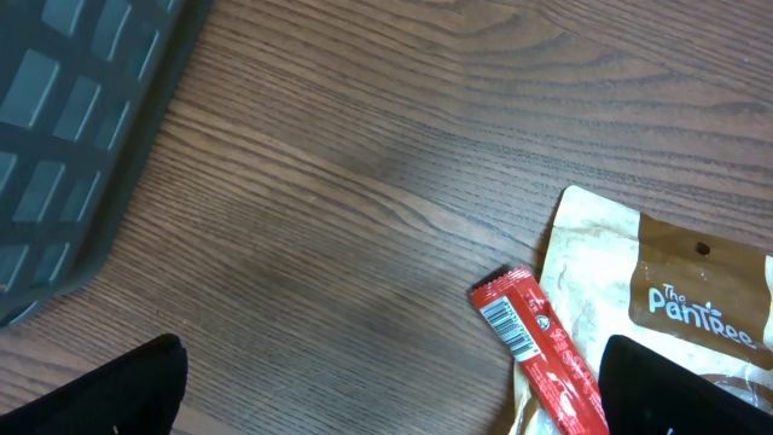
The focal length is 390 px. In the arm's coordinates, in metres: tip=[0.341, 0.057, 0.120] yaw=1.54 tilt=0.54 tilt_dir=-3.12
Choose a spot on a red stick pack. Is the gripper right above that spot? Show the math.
Red stick pack: pixel (511, 302)
Spot straight below the gripper: (392, 296)
Gap right in the picture ≈ 0.062 m
Gap up in the picture ≈ -0.001 m
Picture right, in the arm's axes = (cos(yaw), sin(yaw)) = (cos(1.54), sin(1.54)) = (0.031, 1.000)
Picture up, in the arm's axes = (-sin(yaw), cos(yaw)) = (-1.000, 0.031)
Move = gap right × picture right + gap up × picture up = 0.062 × (0.031, 1.000) + (-0.001) × (-1.000, 0.031) = (0.003, 0.062) m
Goal = tip + move = (0.341, 0.057) + (0.003, 0.062) = (0.344, 0.119) m
Length of the move = √(0.003² + 0.062²) = 0.062 m
Lined up (within 0.02 m)? 0.062 ≥ 0.02, so no
